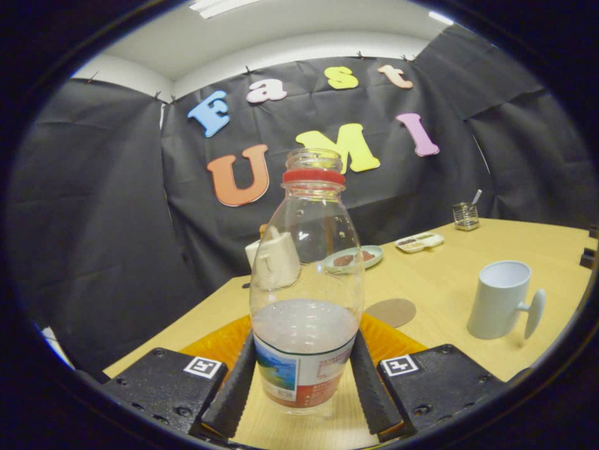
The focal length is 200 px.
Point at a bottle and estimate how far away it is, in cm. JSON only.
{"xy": [306, 286], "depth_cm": 8.7}
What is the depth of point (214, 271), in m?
0.94
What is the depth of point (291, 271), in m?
0.09
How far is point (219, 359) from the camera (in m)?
0.08
